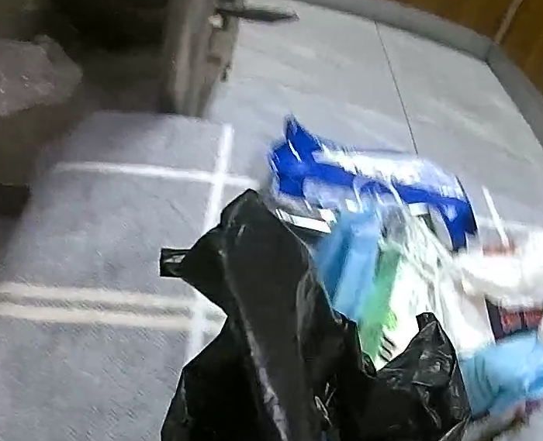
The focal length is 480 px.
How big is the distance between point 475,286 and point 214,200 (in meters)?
0.178

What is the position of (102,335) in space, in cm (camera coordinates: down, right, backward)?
(5.6, -8.8, -22.9)

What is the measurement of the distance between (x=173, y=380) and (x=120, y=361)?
29mm

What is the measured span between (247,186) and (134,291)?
125 mm

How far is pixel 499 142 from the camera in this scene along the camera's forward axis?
1098 millimetres

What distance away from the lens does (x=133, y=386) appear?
212 millimetres

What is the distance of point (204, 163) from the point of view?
355mm

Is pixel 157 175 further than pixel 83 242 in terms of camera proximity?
Yes

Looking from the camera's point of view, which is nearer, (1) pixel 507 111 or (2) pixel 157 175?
(2) pixel 157 175

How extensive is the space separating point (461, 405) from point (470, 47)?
68.62 inches

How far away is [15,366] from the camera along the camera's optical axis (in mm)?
203

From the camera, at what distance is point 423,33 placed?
5.205 ft

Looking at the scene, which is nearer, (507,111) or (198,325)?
(198,325)

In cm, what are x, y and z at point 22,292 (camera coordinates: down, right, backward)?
(3.3, -13.9, -23.7)

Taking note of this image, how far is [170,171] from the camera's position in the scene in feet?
1.115

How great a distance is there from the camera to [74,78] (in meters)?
0.637

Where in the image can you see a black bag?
(298,350)

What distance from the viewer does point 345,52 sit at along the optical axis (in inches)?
49.81
